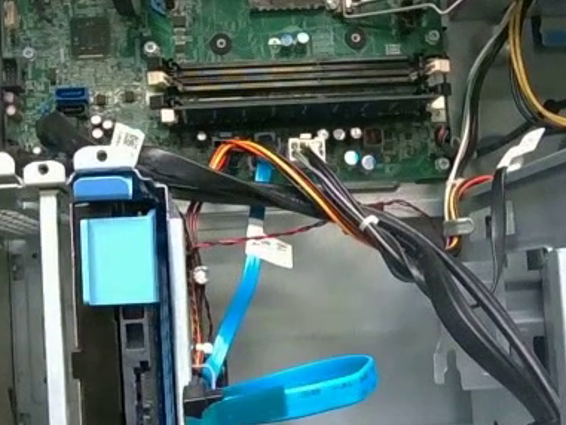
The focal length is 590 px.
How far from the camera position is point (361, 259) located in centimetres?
34.4

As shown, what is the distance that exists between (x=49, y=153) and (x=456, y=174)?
0.21 meters

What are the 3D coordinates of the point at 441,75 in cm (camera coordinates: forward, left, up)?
(34.5, -8.8, 7.6)

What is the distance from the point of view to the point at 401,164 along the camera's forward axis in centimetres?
33.5

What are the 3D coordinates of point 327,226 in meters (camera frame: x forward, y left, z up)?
(0.343, -0.025, -0.009)

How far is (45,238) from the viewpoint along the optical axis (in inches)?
6.84

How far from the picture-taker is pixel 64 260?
178 mm

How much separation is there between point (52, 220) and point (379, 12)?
0.750ft

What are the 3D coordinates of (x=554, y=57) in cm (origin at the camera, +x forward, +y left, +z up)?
(36.4, -15.7, 8.9)

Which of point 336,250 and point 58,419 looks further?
point 336,250

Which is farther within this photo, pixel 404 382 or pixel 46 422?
pixel 404 382

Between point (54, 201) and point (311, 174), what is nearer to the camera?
point (54, 201)

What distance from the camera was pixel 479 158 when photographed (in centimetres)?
34.7

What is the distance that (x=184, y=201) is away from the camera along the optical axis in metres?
0.28

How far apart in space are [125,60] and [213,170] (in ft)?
0.37

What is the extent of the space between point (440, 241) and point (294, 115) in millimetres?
106

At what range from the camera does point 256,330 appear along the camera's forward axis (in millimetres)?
331

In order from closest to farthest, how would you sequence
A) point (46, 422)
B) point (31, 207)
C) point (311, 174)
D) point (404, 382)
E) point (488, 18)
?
point (31, 207)
point (311, 174)
point (46, 422)
point (404, 382)
point (488, 18)

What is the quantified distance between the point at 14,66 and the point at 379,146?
201mm

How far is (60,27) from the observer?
1.053 ft

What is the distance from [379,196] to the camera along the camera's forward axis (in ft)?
1.12

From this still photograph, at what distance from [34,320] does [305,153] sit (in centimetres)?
17.3

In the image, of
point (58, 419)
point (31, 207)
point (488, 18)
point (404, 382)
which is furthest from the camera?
point (488, 18)
